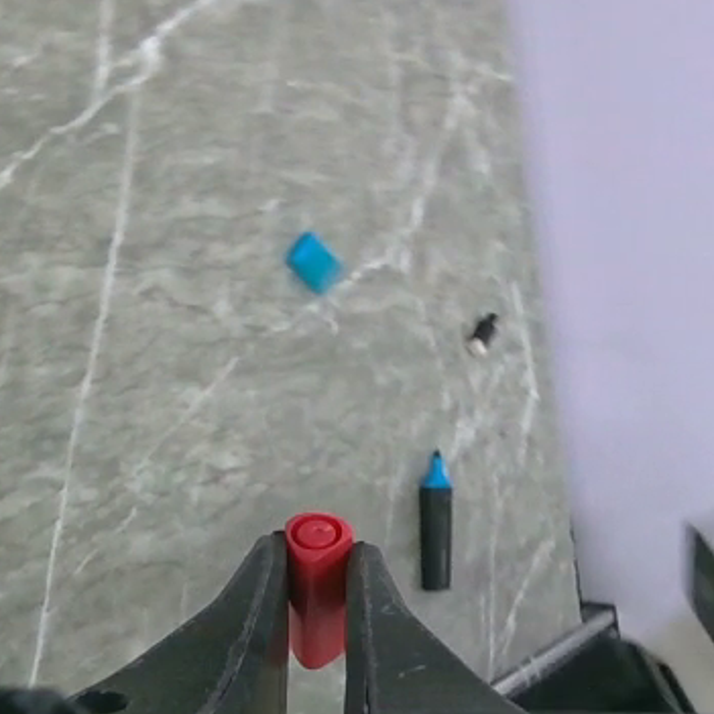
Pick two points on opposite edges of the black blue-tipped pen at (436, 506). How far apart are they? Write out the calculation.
Actual size ≈ 9.6 cm
Opposite edges: (436, 452), (436, 588)
Apparent size = 588 - 452 = 136 px
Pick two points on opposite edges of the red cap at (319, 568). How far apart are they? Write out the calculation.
Actual size ≈ 3.0 cm
Opposite edges: (319, 513), (319, 666)
Apparent size = 666 - 513 = 153 px
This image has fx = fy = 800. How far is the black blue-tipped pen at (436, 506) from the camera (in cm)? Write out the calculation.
Distance = focal length × actual size / apparent size = 800 × 9.6 / 136 = 56.5 cm
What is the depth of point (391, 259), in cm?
55.6
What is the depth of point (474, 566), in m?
0.608
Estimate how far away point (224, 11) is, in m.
0.461
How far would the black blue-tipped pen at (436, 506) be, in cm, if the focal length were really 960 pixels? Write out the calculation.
Distance = focal length × actual size / apparent size = 960 × 9.6 / 136 = 67.8 cm
